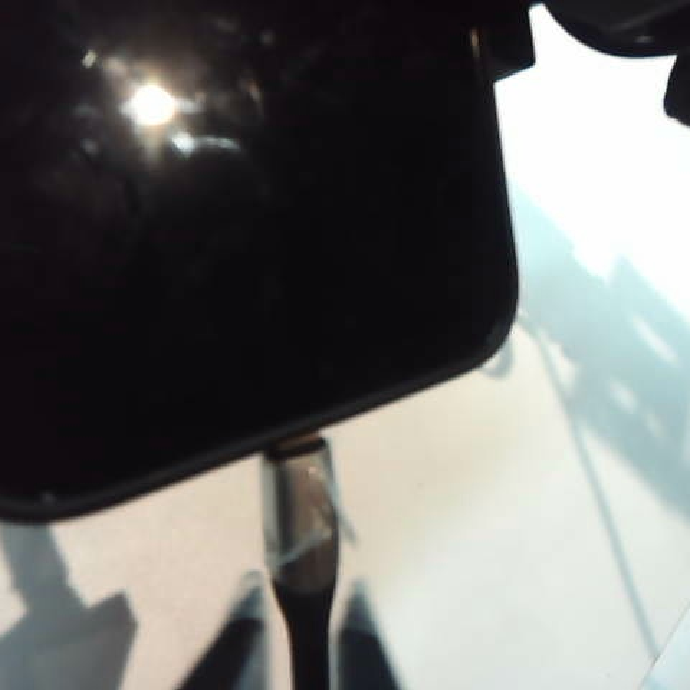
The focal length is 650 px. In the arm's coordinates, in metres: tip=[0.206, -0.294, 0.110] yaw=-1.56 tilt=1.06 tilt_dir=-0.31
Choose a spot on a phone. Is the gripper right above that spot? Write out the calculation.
Phone: at (186, 245)
Where the gripper would land: (160, 633)
Gap right in the picture ≈ -0.032 m (measured parallel to the ground, though from here the point appears right of the landing spot)
Gap up in the picture ≈ 0.032 m
Picture right, in the arm's axes = (cos(yaw), sin(yaw)) = (cos(-1.56), sin(-1.56)) = (0.011, -1.000)
Picture up, in the arm's axes = (-sin(yaw), cos(yaw)) = (1.000, 0.011)
Move = gap right × picture right + gap up × picture up = -0.032 × (0.011, -1.000) + 0.032 × (1.000, 0.011) = (0.032, 0.032) m
Target = tip + move = (0.206, -0.294) + (0.032, 0.032) = (0.238, -0.262) m
Distance to move = √(0.032² + 0.032²) = 0.045 m
Lined up (within 0.02 m)? 0.045 ≥ 0.02, so no
